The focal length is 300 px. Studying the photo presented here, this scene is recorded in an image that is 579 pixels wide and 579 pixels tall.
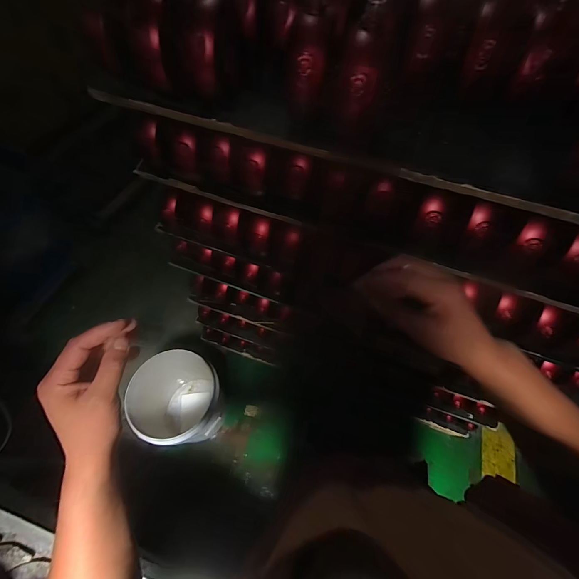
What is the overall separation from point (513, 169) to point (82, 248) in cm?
195.1

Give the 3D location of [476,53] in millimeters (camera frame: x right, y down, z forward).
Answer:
(267, -337, 432)

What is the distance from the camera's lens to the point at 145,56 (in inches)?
17.76

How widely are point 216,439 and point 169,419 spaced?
8.76 inches

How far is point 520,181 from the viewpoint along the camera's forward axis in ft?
1.448

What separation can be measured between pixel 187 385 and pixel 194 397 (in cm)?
6.1

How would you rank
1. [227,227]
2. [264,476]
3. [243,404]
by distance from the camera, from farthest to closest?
1. [243,404]
2. [264,476]
3. [227,227]

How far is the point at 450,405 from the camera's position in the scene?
3.333 ft

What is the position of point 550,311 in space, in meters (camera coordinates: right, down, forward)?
(0.506, 0.042, 0.587)

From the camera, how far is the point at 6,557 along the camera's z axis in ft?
1.836

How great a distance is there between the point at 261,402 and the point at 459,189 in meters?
1.168

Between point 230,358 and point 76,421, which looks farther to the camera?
point 230,358

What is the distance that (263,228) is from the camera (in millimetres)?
712

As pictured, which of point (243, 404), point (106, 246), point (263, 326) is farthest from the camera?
point (106, 246)

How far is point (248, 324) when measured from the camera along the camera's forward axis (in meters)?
1.151

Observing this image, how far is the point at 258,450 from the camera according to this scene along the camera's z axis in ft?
4.144

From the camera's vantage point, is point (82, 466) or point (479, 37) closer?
point (82, 466)

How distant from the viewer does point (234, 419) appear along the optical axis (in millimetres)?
1352

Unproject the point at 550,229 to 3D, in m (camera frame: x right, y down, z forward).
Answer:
(0.407, -0.093, 0.473)

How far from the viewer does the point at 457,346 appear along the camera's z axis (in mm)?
278

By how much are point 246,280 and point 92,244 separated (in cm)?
138.7

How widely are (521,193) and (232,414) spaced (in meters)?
1.303
